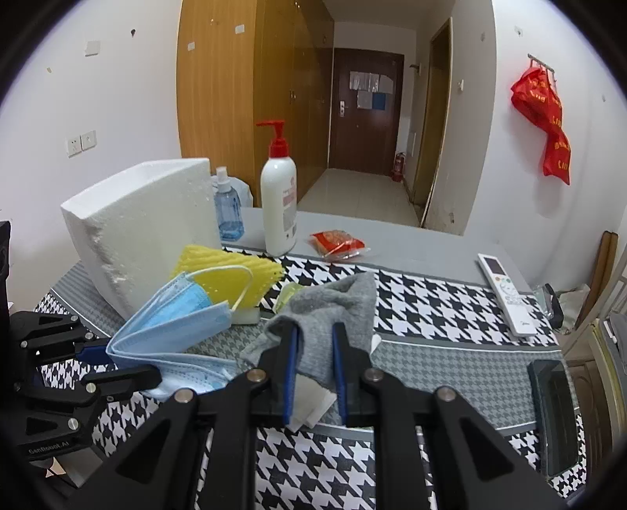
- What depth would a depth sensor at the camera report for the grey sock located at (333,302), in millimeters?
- Around 133 mm.
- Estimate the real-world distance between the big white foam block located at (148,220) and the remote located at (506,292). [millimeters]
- Around 478 mm.
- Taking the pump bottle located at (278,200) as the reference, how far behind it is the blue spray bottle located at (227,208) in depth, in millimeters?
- Around 64 mm.
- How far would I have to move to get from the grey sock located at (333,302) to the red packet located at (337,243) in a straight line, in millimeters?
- Around 232 mm.
